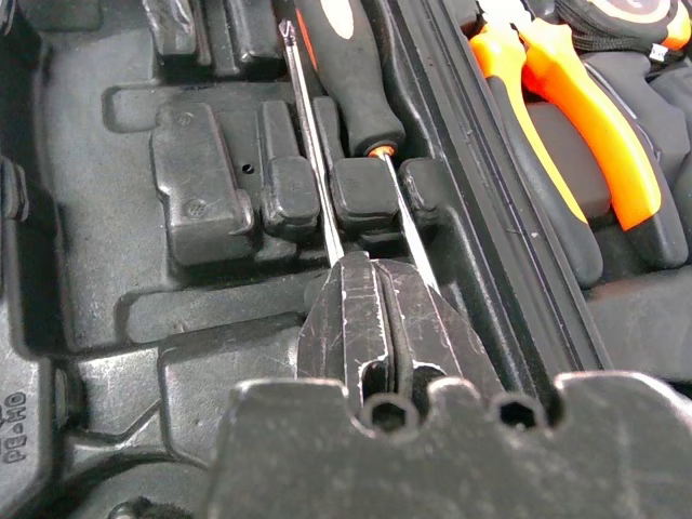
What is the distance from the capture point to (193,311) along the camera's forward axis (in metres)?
0.120

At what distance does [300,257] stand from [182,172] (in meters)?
0.041

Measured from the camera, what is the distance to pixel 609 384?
0.184 feet

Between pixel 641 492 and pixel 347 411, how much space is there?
32 millimetres

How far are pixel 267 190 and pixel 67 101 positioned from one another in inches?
3.06

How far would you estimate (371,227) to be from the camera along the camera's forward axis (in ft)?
0.416

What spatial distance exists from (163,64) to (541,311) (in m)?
0.143

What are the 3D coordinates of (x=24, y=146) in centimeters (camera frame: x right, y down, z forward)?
(-9.1, -3.2, 12.3)

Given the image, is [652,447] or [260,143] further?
[260,143]

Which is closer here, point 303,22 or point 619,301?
point 619,301

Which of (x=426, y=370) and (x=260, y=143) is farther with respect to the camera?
(x=260, y=143)

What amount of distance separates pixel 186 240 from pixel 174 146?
2.9cm

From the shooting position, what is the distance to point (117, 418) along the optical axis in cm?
9.9

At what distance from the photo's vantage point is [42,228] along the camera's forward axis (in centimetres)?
11.4

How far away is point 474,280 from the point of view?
0.122 metres

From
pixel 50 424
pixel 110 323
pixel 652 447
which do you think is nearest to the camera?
pixel 652 447

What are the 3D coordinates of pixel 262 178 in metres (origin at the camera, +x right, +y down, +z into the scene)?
(-0.024, -0.024, 0.131)

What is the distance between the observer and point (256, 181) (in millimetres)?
131

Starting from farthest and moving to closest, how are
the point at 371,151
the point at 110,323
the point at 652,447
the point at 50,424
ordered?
1. the point at 371,151
2. the point at 110,323
3. the point at 50,424
4. the point at 652,447

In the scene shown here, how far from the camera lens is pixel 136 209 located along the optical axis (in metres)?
0.129

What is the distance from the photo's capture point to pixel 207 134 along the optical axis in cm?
12.5

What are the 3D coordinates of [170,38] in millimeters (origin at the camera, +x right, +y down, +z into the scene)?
(-57, -73, 143)
